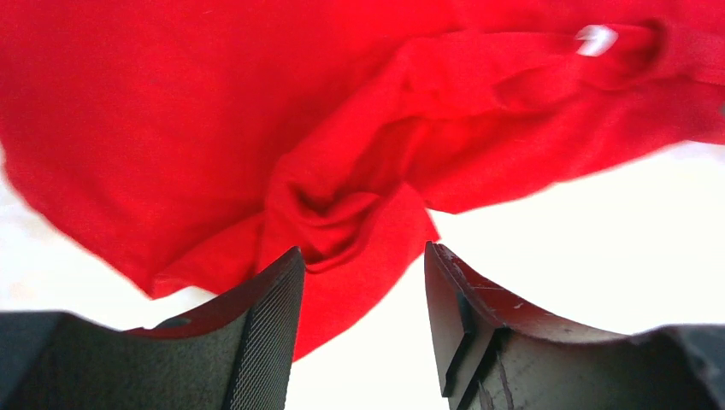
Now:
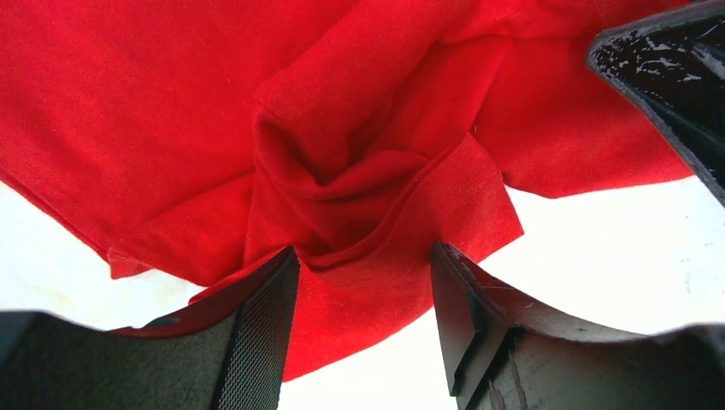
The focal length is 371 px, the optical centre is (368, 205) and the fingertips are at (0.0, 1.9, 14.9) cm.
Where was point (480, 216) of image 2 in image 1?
[415, 231]
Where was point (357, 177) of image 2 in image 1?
[338, 207]
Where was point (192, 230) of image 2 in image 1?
[218, 256]
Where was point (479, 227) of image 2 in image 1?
[415, 238]
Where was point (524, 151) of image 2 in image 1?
[436, 186]
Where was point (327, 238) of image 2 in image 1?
[321, 251]
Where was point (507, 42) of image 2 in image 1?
[422, 121]
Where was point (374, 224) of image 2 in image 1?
[351, 240]
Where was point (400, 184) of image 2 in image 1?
[363, 210]
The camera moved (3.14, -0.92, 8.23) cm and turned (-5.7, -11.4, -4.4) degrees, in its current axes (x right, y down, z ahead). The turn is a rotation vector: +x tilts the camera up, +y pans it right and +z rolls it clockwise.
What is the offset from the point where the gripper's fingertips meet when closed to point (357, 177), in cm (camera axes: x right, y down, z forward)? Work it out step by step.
In image 1: (338, 207)
Lens distortion: small
With the camera's turn undone = (338, 207) rotated by (5.7, 11.4, 4.4) degrees = (413, 170)
Parallax in x = 413 - 357 = 56 px
Pixels from centre = 413 - 368 = 45 px
Depth = (focal length * move right - pixels from centre * move ahead) / parallax = (371 * 3.14 - 45 * 8.23) / 56 = (1164.94 - 370.35) / 56 = 794.59 / 56 = 14.2 cm
Right of the camera = (x - centre x) * depth / focal length = (357 - 368) * 14.2 / 371 = -0.4 cm
Down from the camera = (y - centre y) * depth / focal length = (177 - 205) * 14.2 / 371 = -1.1 cm
Offset = (right, down, depth) - fingertips = (-0.4, -1.1, 14.2) - (0.0, 1.9, 14.9) = (-0.4, -3.0, -0.7) cm
Between the fingers? no
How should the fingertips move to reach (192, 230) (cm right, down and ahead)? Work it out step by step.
In image 1: (218, 256)
Lens distortion: small
With the camera's turn undone = (218, 256) rotated by (5.7, 11.4, 4.4) degrees = (297, 209)
Parallax in x = 297 - 192 = 105 px
Pixels from centre = 297 - 368 = -71 px
Depth = (focal length * move right - pixels from centre * move ahead) / parallax = (371 * 3.14 - (-71) * 8.23) / 105 = (1164.94 - (-584.33)) / 105 = 1749.27 / 105 = 16.7 cm
Right of the camera = (x - centre x) * depth / focal length = (192 - 368) * 16.7 / 371 = -7.9 cm
Down from the camera = (y - centre y) * depth / focal length = (230 - 205) * 16.7 / 371 = 1.1 cm
Offset = (right, down, depth) - fingertips = (-7.9, 1.1, 16.7) - (0.0, 1.9, 14.9) = (-7.9, -0.8, 1.8) cm
Between the fingers? no
